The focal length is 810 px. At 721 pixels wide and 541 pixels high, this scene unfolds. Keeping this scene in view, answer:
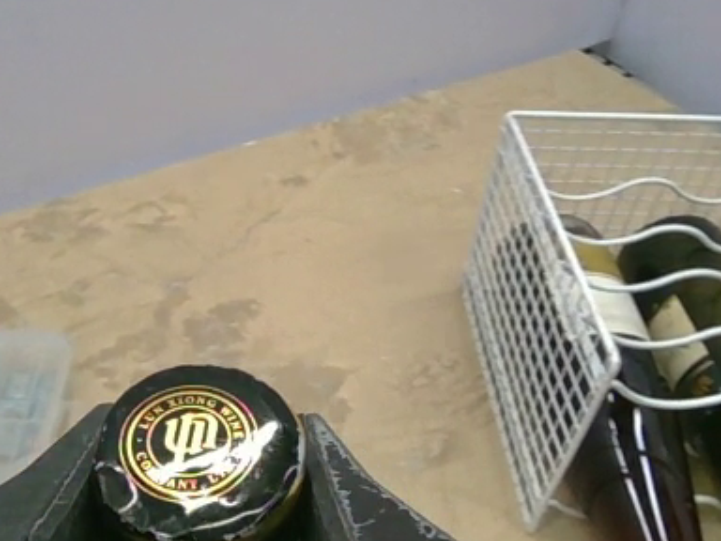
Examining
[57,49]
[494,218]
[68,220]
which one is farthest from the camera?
[68,220]

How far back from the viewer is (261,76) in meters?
0.705

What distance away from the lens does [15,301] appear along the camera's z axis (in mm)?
549

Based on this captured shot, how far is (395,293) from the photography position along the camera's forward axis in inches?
23.62

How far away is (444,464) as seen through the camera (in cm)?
49.5

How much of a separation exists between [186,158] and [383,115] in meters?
0.198

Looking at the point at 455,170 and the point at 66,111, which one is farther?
the point at 455,170

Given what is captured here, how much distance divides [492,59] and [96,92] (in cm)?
42.9

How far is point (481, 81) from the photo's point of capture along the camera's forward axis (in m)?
0.852

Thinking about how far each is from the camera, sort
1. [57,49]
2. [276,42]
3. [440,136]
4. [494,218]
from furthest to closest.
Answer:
[440,136]
[276,42]
[57,49]
[494,218]

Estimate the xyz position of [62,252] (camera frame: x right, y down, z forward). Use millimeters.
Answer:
(-227, -14, 593)

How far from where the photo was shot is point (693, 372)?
49.1 cm

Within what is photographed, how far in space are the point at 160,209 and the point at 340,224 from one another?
14.6 centimetres

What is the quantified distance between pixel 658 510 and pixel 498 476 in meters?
0.099

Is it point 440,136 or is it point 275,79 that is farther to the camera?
point 440,136

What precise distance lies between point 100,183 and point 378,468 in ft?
1.129

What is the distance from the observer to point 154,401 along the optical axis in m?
0.110

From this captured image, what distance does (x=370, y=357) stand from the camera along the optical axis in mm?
550

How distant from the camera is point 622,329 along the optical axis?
0.478m

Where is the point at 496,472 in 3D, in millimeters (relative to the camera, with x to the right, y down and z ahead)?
(79, 121, 495)

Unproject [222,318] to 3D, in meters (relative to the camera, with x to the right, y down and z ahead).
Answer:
(-0.098, 0.034, 0.561)

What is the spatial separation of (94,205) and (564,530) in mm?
419

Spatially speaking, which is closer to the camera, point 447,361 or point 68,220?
point 447,361
